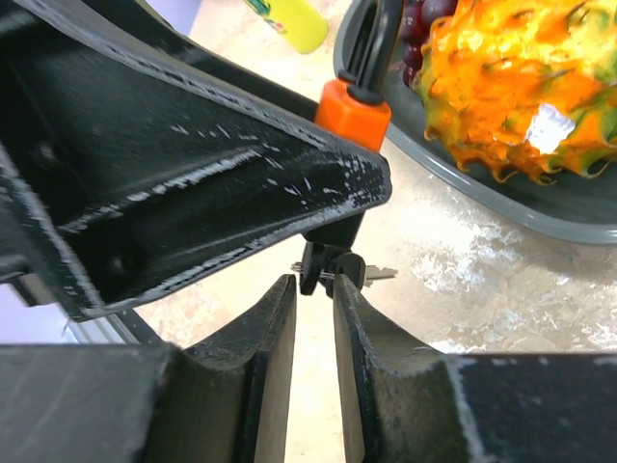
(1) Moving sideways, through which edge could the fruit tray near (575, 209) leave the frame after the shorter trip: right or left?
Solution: right
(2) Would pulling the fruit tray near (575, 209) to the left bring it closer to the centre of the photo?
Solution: yes
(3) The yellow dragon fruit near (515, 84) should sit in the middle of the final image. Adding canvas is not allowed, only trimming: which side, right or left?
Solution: left
